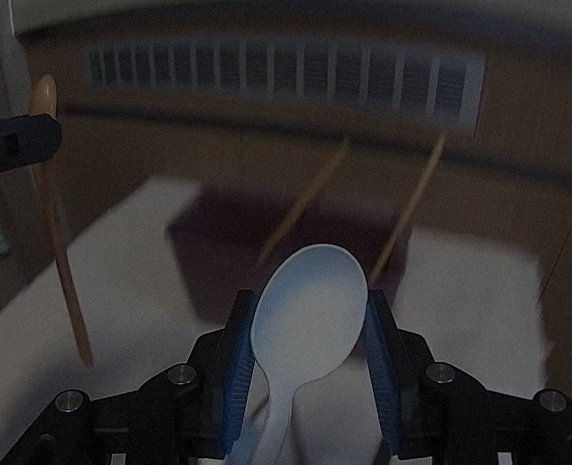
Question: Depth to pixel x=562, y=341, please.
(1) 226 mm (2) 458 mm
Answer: (2) 458 mm

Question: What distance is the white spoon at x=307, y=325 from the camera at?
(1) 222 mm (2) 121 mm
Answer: (2) 121 mm

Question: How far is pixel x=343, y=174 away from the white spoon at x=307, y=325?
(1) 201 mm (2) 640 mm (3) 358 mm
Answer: (3) 358 mm

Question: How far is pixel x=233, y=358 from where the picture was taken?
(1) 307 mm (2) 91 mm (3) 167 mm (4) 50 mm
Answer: (2) 91 mm

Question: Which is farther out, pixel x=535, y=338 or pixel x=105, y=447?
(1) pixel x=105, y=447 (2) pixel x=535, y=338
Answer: (2) pixel x=535, y=338

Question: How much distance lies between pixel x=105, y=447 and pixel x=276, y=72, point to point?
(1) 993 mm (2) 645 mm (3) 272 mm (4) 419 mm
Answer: (4) 419 mm

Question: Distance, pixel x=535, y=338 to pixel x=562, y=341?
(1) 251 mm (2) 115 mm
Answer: (1) 251 mm

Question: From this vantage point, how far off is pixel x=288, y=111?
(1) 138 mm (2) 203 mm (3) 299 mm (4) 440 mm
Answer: (4) 440 mm

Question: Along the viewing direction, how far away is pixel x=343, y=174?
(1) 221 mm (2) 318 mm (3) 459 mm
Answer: (3) 459 mm

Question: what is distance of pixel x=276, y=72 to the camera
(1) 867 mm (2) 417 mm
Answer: (2) 417 mm

